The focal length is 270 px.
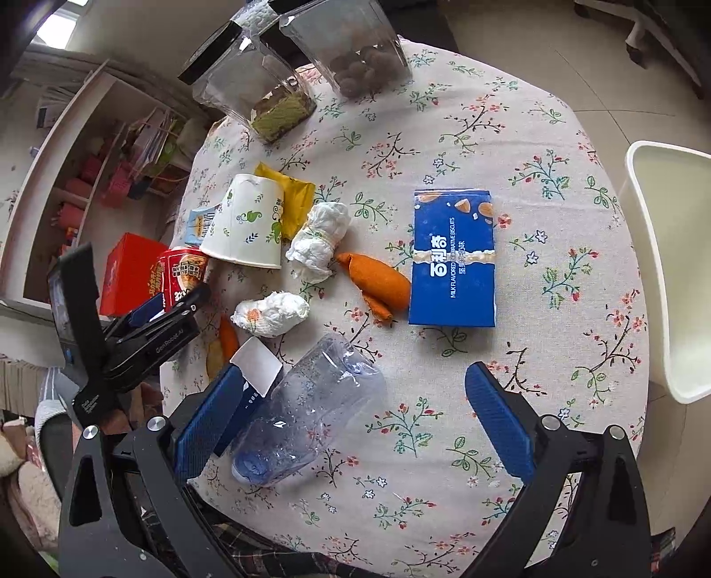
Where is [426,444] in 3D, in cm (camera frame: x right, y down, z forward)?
(5.0, 10.9, 16.9)

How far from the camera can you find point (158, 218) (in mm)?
1151

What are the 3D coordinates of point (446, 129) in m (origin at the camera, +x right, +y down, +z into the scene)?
(0.081, -0.144, 0.204)

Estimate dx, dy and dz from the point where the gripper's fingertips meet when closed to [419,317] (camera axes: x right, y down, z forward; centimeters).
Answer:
(3.7, -2.1, 3.5)

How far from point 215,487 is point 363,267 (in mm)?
354

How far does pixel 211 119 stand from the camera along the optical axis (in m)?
1.04

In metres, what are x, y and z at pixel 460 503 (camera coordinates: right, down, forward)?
(0.077, 0.156, 0.146)

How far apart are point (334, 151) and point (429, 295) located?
18.7 cm

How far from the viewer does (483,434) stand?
15.3 cm

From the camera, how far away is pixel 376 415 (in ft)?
0.62

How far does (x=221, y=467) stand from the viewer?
0.26m

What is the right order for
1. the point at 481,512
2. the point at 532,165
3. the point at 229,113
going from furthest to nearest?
the point at 229,113, the point at 532,165, the point at 481,512

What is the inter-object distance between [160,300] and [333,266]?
196 mm

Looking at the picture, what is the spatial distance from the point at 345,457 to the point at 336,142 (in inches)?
11.69

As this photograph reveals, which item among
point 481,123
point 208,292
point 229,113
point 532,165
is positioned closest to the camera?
point 532,165

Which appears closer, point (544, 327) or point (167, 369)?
point (544, 327)

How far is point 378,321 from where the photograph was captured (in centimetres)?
20.4

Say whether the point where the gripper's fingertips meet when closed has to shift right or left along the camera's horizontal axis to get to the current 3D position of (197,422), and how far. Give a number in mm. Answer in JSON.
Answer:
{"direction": "left", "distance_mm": 54}

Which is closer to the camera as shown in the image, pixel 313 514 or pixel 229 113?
pixel 313 514

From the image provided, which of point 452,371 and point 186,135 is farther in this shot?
point 186,135

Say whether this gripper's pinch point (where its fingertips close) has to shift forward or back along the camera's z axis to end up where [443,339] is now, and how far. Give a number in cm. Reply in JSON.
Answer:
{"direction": "forward", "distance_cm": 5.2}

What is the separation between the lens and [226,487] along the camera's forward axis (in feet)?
0.84

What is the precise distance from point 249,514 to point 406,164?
0.42 m

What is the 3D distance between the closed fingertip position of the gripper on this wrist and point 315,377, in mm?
70

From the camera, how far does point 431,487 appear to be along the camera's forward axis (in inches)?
6.27

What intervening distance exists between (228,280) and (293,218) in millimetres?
117

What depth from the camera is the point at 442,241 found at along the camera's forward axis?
169 millimetres
